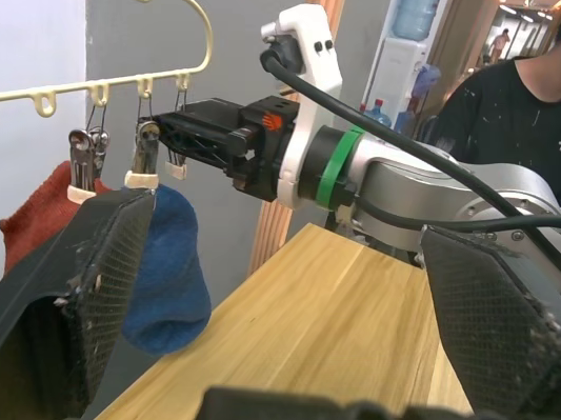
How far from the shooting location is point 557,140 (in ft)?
3.064

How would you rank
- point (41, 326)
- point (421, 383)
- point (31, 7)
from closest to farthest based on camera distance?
point (41, 326) → point (421, 383) → point (31, 7)

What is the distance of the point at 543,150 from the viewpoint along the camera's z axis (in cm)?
94.0

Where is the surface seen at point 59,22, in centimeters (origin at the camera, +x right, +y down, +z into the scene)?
(-40.3, -34.1, 72.6)

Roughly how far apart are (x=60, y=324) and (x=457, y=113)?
1.031 m

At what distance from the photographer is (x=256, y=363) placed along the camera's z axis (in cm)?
44.1

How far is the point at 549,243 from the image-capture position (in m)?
0.212

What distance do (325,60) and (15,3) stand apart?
0.693m

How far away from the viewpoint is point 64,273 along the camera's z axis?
62 mm

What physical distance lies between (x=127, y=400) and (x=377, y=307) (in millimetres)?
329

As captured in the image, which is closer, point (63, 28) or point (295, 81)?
point (295, 81)

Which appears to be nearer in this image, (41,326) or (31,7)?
(41,326)

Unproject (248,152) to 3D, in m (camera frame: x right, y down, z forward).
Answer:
(-0.019, -0.034, 0.249)

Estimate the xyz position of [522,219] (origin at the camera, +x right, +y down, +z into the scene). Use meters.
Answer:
(0.116, 0.005, 0.203)

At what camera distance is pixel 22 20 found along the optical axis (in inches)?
26.60

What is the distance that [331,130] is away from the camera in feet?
0.826

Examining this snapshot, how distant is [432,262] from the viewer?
104 mm

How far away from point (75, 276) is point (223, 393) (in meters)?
0.030

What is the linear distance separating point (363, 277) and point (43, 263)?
57.7cm

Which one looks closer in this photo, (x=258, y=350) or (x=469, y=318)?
(x=469, y=318)

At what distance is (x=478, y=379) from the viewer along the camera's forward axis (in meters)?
0.081

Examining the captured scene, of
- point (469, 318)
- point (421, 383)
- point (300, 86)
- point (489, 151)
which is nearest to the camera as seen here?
point (469, 318)
